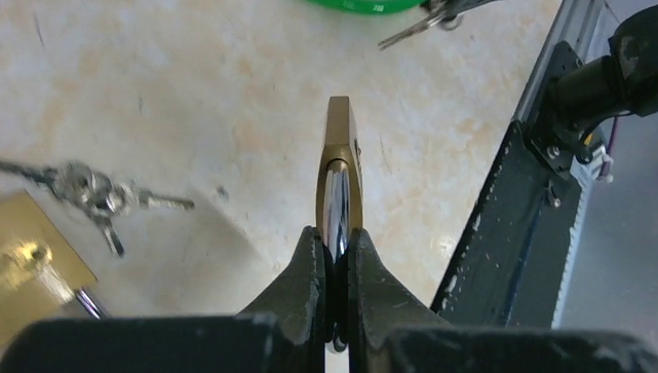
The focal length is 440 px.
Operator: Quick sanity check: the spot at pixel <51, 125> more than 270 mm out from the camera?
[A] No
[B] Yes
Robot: [A]
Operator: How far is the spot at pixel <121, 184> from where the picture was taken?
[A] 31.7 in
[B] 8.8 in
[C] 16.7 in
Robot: [B]
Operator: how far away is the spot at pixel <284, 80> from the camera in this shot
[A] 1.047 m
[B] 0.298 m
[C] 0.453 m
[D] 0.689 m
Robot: [B]
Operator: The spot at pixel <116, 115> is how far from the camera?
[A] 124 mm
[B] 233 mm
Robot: [B]
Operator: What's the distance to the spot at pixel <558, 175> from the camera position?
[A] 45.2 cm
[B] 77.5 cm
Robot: [A]
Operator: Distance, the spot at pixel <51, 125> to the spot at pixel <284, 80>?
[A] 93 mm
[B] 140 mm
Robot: [B]
